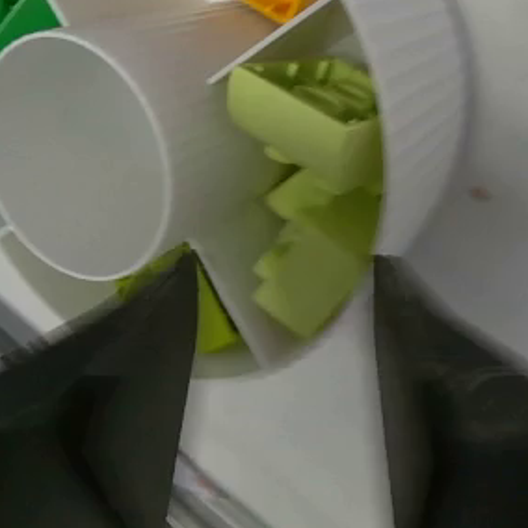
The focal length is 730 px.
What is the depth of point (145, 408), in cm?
10.3
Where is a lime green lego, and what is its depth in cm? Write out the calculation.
Pixel: (313, 108)
Endpoints: (248, 132), (378, 121)
Span in the image = √((378 - 248)² + (132 - 121)²) = 130 px
True span ≈ 3.2 cm
Depth = focal length × true span / span in the image = 730 × 3.2 / 130 = 18.0 cm
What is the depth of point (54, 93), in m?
0.187
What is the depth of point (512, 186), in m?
0.252
